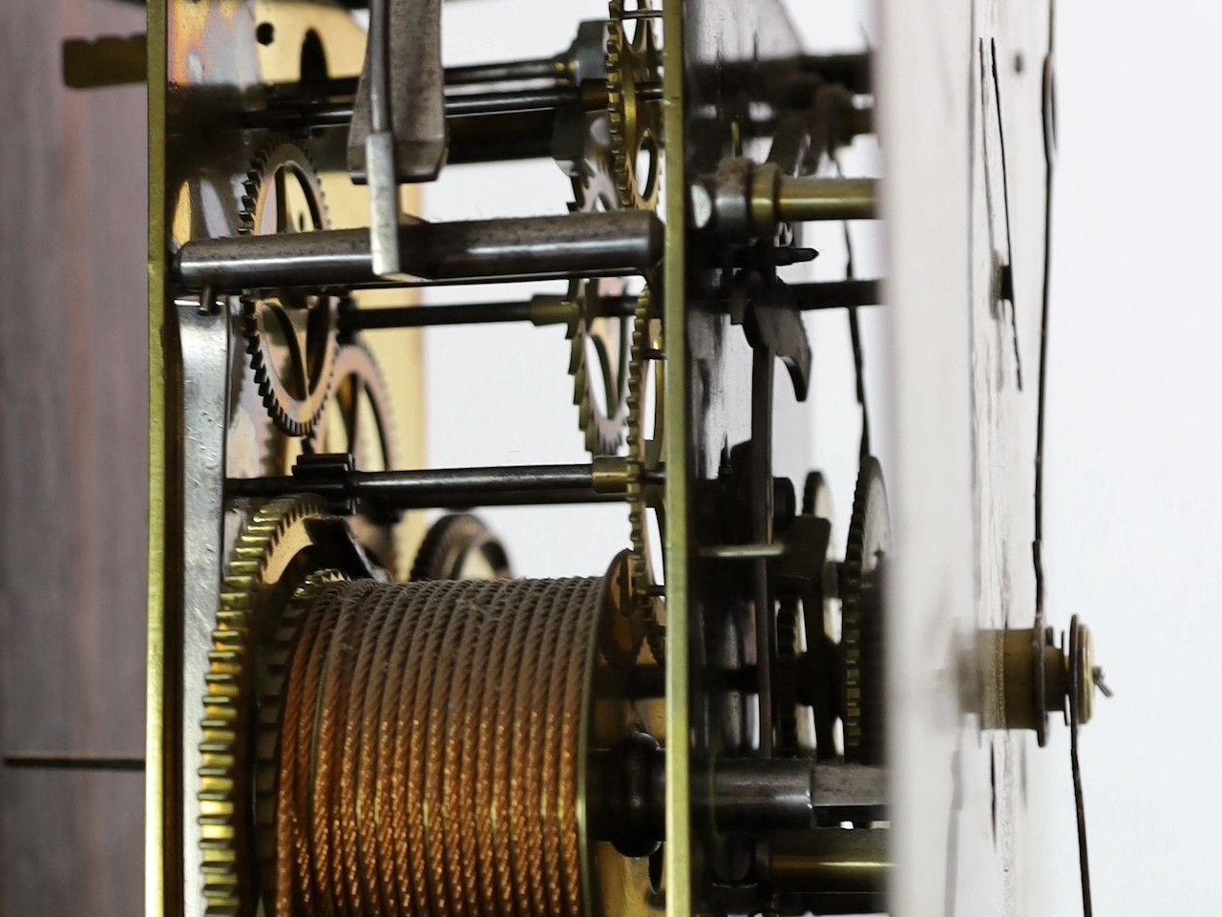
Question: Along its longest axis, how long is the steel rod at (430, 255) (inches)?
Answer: 2.2 inches

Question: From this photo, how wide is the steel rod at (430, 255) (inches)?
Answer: 0.3 inches

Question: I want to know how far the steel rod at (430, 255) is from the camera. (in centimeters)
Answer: 44.5 centimeters

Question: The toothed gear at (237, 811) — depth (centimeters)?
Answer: 45.6 centimeters

